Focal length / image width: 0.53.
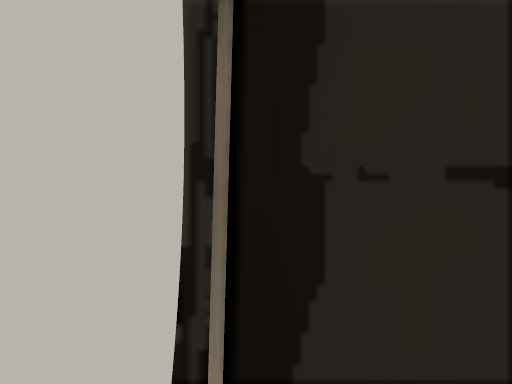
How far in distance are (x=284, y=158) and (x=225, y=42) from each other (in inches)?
35.89

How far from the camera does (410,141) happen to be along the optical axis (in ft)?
0.226

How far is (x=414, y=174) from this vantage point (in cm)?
6.7

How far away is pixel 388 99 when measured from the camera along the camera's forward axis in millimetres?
78

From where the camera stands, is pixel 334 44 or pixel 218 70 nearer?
pixel 334 44

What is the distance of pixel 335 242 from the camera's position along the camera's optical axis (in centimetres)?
11.0

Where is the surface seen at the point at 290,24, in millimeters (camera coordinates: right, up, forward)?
(23, 113, 188)

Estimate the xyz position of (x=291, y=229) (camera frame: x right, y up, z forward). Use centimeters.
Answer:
(2.2, -2.3, 17.1)

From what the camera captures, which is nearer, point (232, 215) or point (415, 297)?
point (415, 297)

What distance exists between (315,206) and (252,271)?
0.720 ft

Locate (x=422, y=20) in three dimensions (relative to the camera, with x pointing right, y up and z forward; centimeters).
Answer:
(4.0, 4.1, 6.6)

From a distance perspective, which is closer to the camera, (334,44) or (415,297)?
(415,297)

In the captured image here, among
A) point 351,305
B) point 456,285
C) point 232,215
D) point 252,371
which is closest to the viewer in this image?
point 456,285

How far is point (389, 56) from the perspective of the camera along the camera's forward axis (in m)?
0.078

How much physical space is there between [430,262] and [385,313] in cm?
2.4

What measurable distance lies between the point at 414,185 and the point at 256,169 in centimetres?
25.8

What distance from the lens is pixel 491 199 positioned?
0.159 ft

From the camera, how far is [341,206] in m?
0.105

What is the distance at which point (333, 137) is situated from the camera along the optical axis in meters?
0.114

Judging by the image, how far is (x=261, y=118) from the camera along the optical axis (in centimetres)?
29.6

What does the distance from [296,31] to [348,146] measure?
11.0cm

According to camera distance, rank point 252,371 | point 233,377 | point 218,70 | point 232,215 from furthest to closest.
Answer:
point 218,70, point 232,215, point 233,377, point 252,371
